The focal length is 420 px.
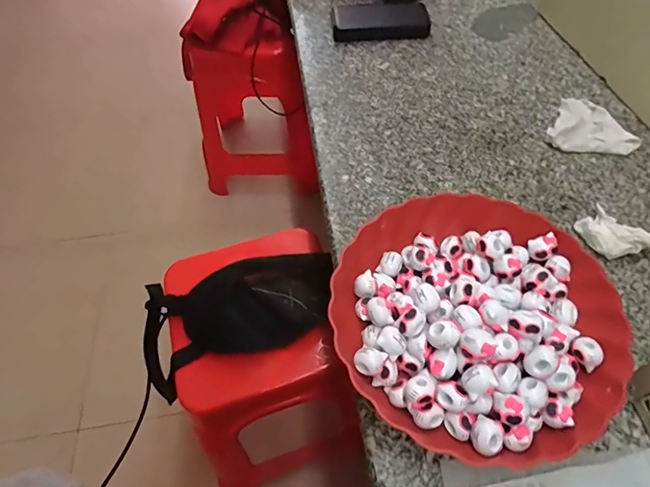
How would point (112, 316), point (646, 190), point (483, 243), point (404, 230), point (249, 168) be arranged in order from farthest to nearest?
1. point (112, 316)
2. point (249, 168)
3. point (646, 190)
4. point (404, 230)
5. point (483, 243)

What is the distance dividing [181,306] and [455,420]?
0.50m

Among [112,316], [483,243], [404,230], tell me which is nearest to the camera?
[483,243]

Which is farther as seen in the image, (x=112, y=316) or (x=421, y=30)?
(x=112, y=316)

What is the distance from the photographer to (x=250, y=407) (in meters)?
0.67

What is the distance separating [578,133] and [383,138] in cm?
25.3

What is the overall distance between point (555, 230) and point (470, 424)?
7.97 inches

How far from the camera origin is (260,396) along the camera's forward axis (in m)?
0.67

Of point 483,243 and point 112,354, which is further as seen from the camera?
point 112,354

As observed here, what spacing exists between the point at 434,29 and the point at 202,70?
809mm

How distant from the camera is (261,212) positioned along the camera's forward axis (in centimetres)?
162.3

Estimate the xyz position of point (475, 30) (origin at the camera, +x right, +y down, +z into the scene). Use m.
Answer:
(0.257, -0.365, 0.714)

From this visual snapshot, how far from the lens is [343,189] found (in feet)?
1.65

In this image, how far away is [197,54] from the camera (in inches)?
48.86

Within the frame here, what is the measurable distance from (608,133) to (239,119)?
1570mm

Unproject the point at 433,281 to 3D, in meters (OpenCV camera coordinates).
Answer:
(0.096, 0.034, 0.370)

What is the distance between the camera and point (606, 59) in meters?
0.60

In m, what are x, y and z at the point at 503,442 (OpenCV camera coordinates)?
(0.133, 0.148, 0.305)

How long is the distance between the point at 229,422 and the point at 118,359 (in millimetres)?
1239

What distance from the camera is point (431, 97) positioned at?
1.979 ft

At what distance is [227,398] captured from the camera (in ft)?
2.13

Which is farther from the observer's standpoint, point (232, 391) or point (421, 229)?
point (232, 391)

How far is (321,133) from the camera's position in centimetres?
56.3
